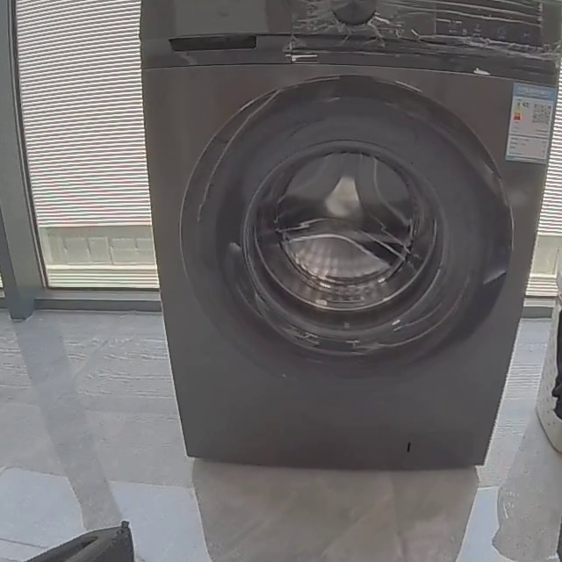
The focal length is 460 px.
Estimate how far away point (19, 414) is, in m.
0.967
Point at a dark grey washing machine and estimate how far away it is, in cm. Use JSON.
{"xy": [345, 141], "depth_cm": 60.1}
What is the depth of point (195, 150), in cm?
62.1
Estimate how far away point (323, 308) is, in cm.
74.0
